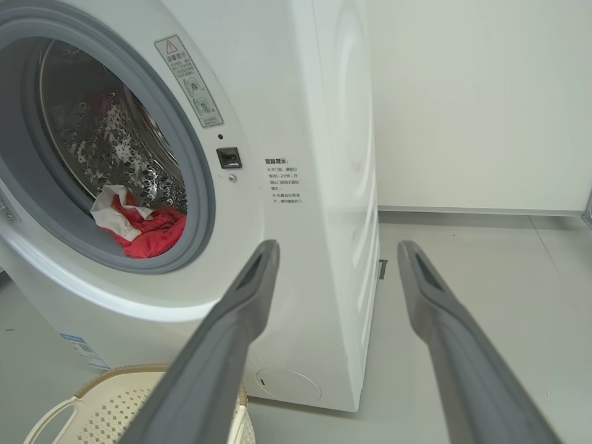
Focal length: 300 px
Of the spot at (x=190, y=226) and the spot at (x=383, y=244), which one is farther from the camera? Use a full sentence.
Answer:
Ranking the spot at (x=383, y=244) and the spot at (x=190, y=226) by depth, the farther comes out as the spot at (x=383, y=244).
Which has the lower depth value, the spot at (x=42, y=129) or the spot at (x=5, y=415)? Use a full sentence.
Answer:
The nearer to the camera, of the spot at (x=42, y=129) and the spot at (x=5, y=415), is the spot at (x=42, y=129).
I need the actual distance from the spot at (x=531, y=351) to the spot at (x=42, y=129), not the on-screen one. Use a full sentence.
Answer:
The spot at (x=531, y=351) and the spot at (x=42, y=129) are 83.6 cm apart.
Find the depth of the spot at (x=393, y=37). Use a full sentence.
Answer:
The spot at (x=393, y=37) sits 65.0 cm from the camera.
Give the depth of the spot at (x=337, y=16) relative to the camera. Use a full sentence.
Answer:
The depth of the spot at (x=337, y=16) is 29.5 cm.
